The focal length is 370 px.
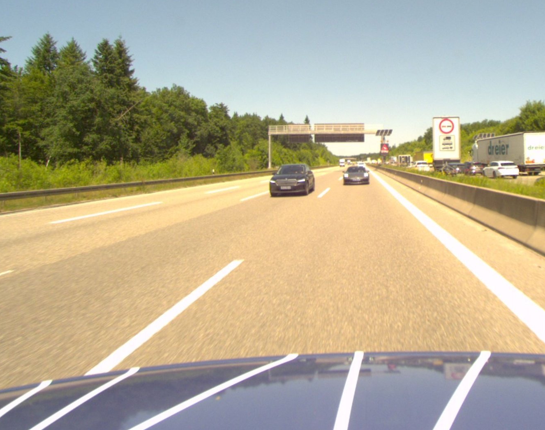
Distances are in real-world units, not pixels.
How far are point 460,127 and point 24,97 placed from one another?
236 ft

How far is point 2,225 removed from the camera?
14627mm

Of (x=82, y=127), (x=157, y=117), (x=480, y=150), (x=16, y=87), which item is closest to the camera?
(x=480, y=150)

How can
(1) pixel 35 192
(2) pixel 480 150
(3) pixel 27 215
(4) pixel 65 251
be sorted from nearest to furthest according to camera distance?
1. (4) pixel 65 251
2. (3) pixel 27 215
3. (1) pixel 35 192
4. (2) pixel 480 150

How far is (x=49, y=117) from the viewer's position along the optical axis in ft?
239

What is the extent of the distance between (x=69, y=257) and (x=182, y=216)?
5.68 meters

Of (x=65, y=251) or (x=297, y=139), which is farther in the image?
(x=297, y=139)

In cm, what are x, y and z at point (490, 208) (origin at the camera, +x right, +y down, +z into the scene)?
(494, -9, 764)

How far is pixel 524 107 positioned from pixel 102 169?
6481cm

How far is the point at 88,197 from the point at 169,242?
15059 mm

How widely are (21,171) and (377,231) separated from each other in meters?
24.9

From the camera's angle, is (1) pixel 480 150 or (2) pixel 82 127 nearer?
(1) pixel 480 150

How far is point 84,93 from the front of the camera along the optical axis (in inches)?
2682

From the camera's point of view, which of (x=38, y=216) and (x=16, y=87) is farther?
(x=16, y=87)

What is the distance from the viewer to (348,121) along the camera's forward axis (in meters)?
63.4

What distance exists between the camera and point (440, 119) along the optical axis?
51.6 feet

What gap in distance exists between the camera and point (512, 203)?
20.8 ft

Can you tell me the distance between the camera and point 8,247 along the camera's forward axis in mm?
10331

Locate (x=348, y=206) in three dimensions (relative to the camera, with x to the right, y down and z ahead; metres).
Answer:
(3.02, -0.30, 14.05)

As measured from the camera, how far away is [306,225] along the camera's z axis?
10384 millimetres

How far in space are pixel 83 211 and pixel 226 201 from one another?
562cm

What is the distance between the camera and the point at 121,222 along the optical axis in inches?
532

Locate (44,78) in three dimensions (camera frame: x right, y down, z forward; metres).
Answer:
(-39.77, -25.51, 77.18)
